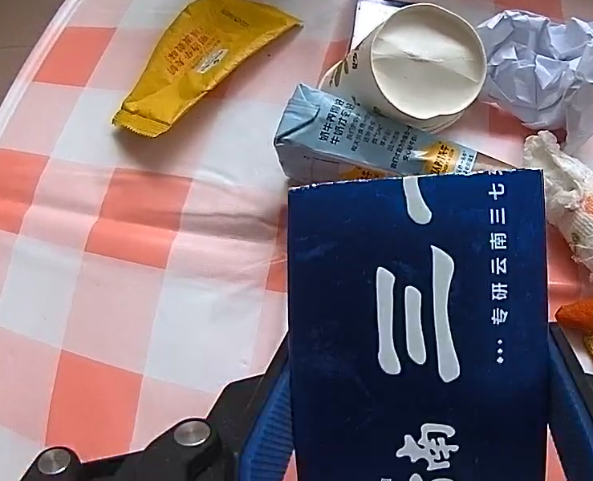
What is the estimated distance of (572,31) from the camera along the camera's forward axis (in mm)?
234

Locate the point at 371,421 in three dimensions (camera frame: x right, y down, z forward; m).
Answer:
(0.014, 0.038, 0.099)

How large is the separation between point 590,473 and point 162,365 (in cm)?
21.5

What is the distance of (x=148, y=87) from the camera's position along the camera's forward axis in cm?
29.9

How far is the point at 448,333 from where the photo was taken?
0.318 feet

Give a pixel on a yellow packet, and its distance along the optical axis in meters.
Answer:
(203, 58), 0.305 meters

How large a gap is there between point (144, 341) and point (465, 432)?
194 millimetres

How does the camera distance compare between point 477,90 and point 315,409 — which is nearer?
point 315,409

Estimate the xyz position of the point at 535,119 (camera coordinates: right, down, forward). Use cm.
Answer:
(13.7, -7.1, 25.8)

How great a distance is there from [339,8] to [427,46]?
14.6 cm

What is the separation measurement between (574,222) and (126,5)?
0.356 metres

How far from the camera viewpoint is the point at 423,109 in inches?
7.84

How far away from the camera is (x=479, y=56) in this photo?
19.7 centimetres

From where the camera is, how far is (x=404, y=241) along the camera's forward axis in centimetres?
10.0

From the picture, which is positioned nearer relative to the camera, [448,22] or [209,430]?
[209,430]

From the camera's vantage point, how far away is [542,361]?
0.092 m

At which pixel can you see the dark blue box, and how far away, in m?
[420,375], 0.097 m

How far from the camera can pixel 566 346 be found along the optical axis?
94 mm

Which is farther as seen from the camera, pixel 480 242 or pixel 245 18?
pixel 245 18
